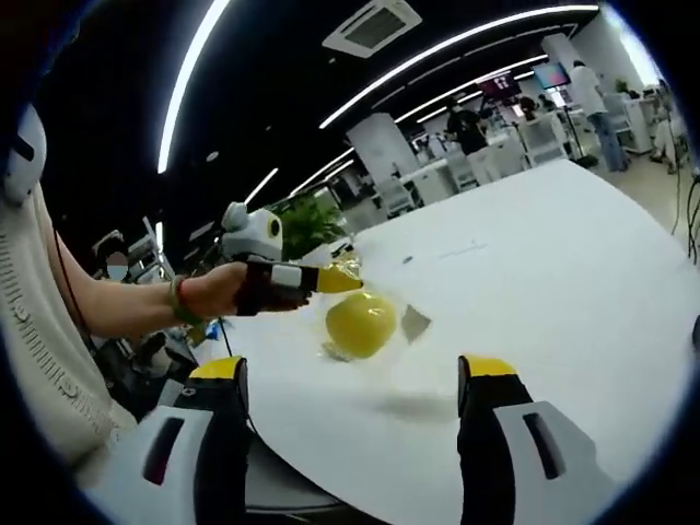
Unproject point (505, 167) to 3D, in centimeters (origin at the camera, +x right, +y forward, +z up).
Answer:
(194.3, 227.6, 114.4)

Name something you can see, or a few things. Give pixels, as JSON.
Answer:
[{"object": "white table", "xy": [569, 273]}]

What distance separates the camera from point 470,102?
4.201 m

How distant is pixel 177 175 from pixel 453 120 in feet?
13.624

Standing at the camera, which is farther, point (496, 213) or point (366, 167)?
point (366, 167)

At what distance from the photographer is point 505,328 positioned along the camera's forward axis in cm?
26.7

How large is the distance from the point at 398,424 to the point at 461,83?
21.640ft

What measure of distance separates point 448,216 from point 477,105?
5499mm

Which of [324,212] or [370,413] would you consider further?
[324,212]

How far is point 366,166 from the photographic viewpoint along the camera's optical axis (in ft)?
17.746

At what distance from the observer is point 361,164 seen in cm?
539.7

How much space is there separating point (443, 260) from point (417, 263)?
0.092 m

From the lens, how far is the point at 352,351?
25.5cm

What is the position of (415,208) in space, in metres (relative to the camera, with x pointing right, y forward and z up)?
(0.960, 3.354, 0.761)

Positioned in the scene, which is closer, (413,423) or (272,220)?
(413,423)

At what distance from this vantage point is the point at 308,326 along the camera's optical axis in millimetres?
642

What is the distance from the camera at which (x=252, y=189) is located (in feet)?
15.991

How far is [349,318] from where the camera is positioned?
250 mm
